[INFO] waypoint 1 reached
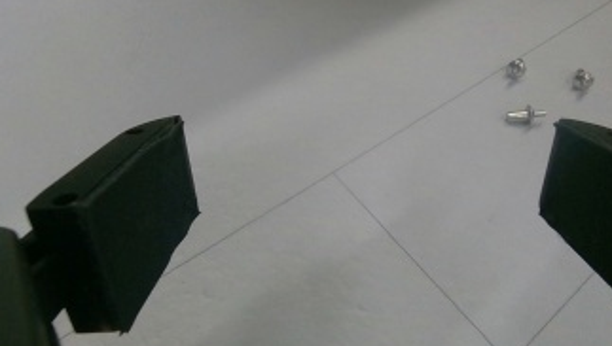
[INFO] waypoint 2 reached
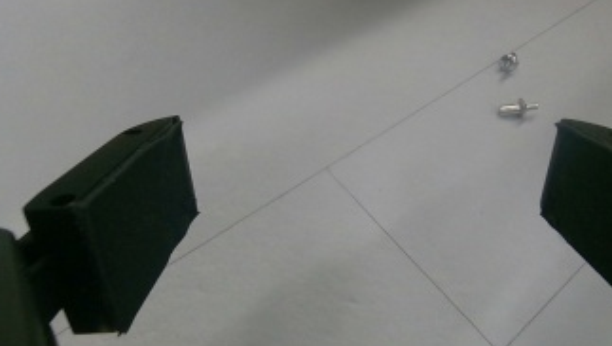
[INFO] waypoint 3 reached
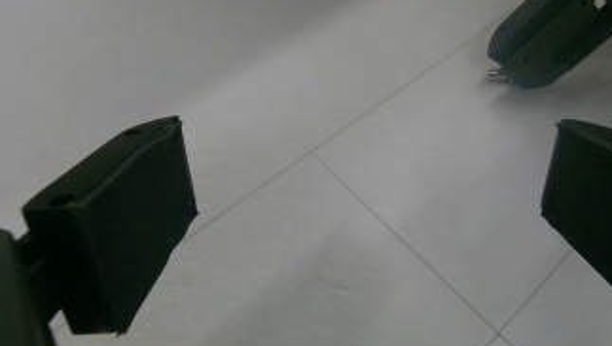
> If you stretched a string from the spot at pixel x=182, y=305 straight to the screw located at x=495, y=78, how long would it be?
They're about 159 millimetres apart.
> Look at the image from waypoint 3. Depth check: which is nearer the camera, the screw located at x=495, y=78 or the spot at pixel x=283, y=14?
Going with the screw located at x=495, y=78.
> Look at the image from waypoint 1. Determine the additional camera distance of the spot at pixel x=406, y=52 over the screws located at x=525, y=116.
I'd say 31 millimetres.
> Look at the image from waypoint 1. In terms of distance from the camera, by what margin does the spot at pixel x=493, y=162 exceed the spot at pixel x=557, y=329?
Roughly 41 millimetres farther from the camera.
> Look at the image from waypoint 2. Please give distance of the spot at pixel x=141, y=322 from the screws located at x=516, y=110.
About 178 millimetres apart.
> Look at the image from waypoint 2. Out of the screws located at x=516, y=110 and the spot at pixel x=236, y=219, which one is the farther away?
The screws located at x=516, y=110 lies farther out.
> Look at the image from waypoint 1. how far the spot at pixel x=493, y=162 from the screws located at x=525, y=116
It's about 32 millimetres.
